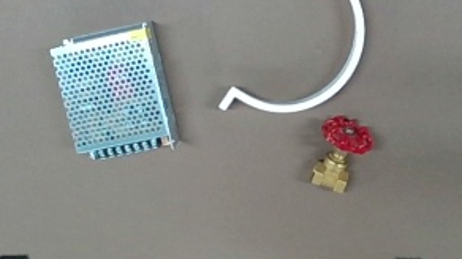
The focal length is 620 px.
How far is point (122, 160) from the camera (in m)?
0.653
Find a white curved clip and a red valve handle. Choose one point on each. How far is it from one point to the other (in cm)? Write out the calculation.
White curved clip: pixel (285, 108), depth ≈ 61.2 cm
Red valve handle: pixel (342, 131), depth ≈ 60.3 cm
Difference in the image plane ≈ 6.0 cm
Depth difference = 61.2 - 60.3 = 0.9 cm
Total distance = sqrt(difference in the image plane^2 + depth difference^2) = sqrt(6.0^2 + 0.9^2) = 6.1 cm
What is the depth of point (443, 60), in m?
0.617
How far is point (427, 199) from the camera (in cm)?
63.5
